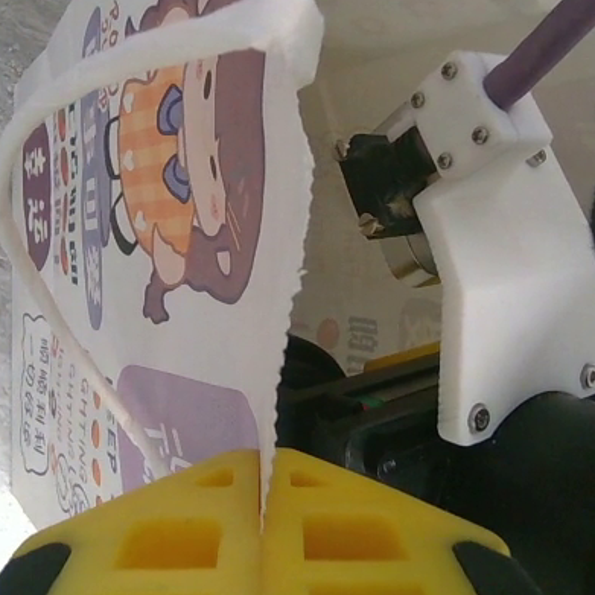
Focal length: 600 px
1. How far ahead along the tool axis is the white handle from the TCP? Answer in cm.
2.0 cm
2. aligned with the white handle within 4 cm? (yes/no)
no
